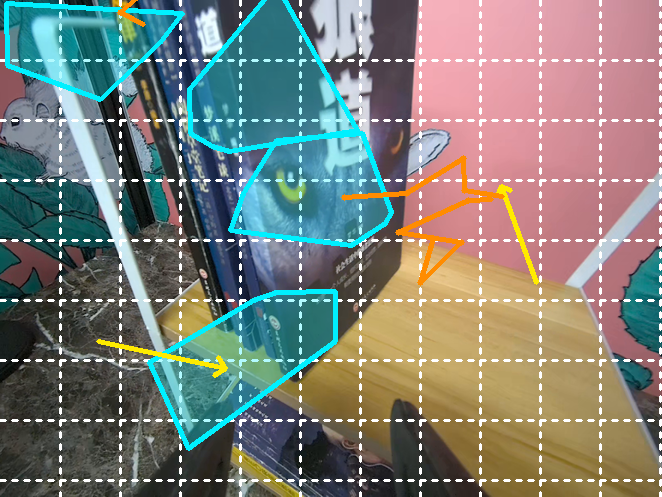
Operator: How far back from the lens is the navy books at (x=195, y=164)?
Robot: 4.8 inches.
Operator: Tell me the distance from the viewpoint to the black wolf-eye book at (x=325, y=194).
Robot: 5.8 inches.
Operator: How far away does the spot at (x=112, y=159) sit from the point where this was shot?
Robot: 22.5 inches.
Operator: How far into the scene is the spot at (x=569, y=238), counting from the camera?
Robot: 15.7 inches.
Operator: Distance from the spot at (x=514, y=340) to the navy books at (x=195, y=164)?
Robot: 9.0 inches.
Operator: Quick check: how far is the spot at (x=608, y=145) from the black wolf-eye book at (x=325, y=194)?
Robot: 15.0 inches.
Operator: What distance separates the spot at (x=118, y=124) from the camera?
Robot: 21.6 inches.
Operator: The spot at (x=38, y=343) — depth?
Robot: 14.6 inches.
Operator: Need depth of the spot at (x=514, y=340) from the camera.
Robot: 8.1 inches.
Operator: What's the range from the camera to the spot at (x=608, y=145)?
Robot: 13.6 inches.
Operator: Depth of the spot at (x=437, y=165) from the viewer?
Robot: 16.2 inches.
